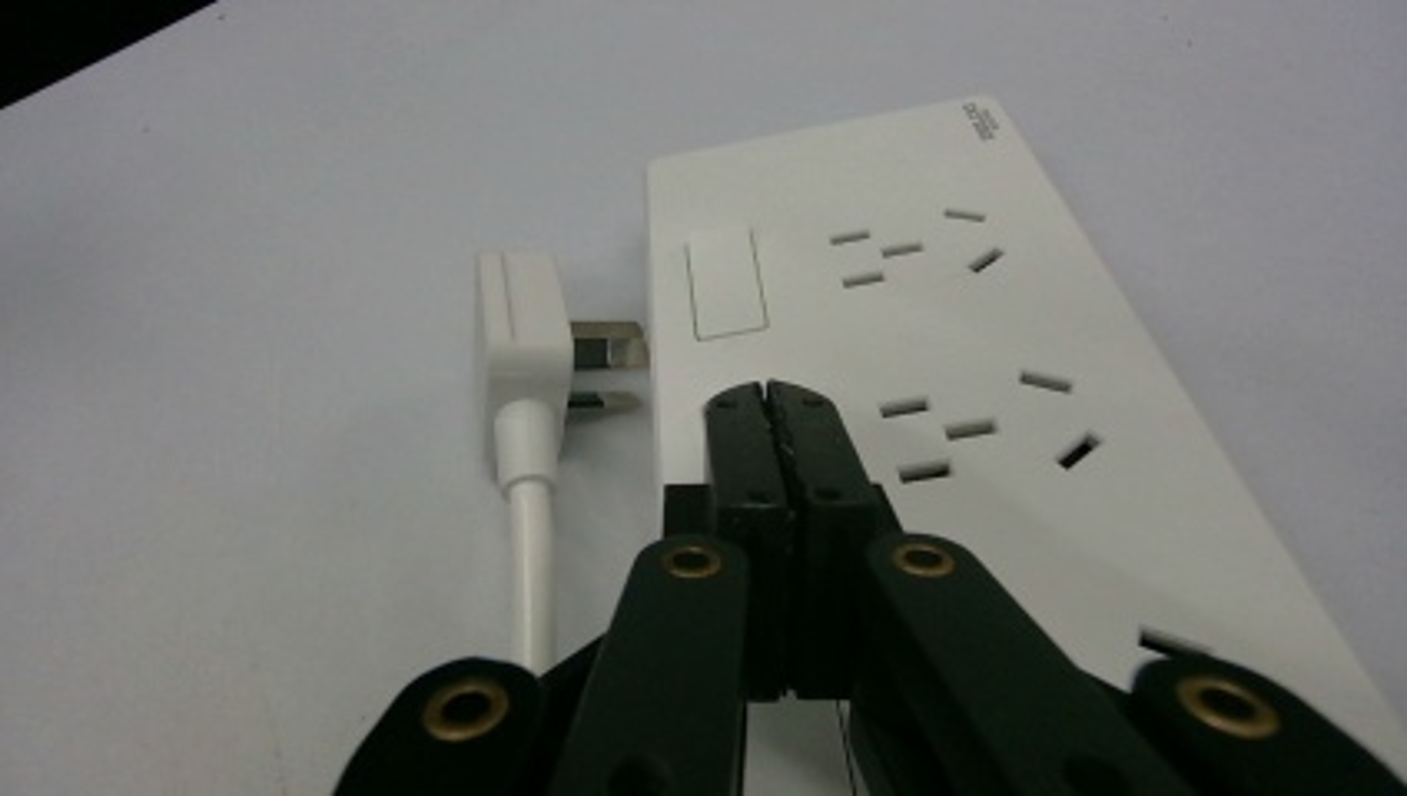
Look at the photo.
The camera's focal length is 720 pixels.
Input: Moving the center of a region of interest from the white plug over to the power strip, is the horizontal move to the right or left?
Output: right
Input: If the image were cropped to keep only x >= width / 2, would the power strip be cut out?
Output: no
